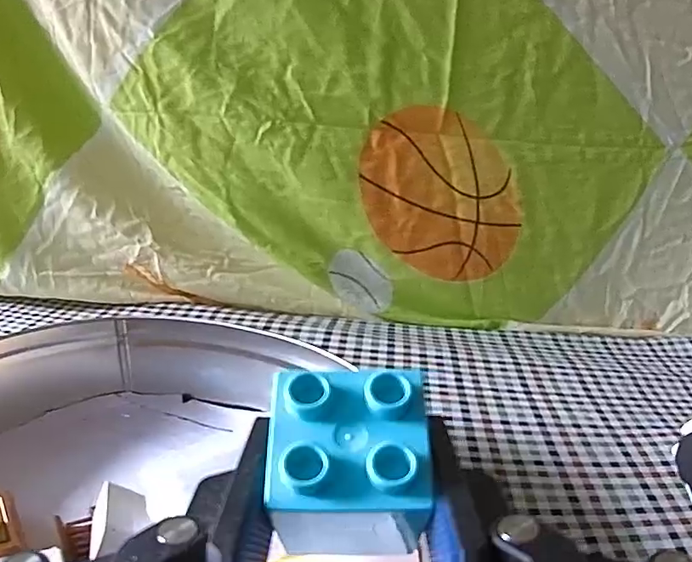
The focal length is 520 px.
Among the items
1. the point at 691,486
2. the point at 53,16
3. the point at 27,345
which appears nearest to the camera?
the point at 691,486

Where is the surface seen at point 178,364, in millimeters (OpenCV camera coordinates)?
(-105, 52, 312)

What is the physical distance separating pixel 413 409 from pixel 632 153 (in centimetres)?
45.9

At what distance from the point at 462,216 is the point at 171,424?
307mm

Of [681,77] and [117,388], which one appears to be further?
[681,77]

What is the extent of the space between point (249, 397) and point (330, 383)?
0.221 meters

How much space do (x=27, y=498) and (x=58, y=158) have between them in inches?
13.80

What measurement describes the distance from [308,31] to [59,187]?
28.3 cm

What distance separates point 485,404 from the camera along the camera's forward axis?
371 mm

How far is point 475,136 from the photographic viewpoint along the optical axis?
43.9cm

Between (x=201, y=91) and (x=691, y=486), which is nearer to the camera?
(x=691, y=486)

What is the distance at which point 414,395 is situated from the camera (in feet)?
0.330

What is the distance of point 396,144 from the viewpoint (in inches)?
17.37

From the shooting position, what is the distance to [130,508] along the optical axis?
180 millimetres

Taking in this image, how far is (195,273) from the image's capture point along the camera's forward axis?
498mm

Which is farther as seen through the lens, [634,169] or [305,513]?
[634,169]

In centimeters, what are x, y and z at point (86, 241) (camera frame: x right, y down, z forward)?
(-26.0, -4.2, 47.5)

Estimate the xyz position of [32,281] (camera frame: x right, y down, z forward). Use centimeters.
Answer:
(-32.2, -0.2, 46.6)

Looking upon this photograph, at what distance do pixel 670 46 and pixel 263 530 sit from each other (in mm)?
546

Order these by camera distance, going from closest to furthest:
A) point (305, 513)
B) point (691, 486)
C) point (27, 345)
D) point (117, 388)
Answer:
1. point (305, 513)
2. point (691, 486)
3. point (27, 345)
4. point (117, 388)

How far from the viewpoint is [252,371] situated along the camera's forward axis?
0.303 meters

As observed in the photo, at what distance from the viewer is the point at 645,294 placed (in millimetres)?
497

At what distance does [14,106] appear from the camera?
42.3 centimetres
